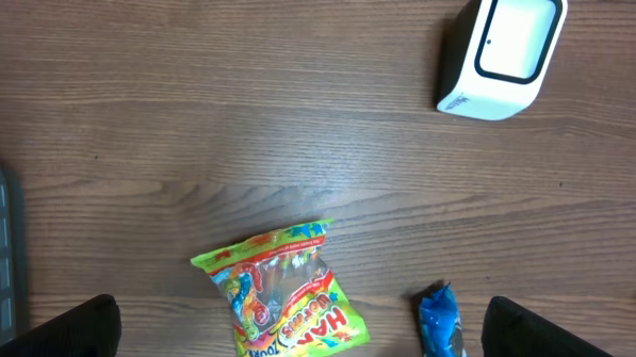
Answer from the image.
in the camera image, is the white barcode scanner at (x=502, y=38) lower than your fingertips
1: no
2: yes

1: no

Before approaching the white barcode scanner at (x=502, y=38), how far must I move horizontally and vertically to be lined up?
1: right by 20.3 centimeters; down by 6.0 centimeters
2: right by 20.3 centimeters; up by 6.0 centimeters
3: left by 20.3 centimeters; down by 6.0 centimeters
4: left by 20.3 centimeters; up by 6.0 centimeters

2: right by 20.3 centimeters; up by 6.0 centimeters

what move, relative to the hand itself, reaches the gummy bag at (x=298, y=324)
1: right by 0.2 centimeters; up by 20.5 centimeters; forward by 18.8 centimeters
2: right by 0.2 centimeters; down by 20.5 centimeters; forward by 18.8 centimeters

2: right by 0.2 centimeters; down by 20.5 centimeters; forward by 18.8 centimeters

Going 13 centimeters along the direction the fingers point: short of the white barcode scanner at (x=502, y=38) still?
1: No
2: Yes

2: Yes

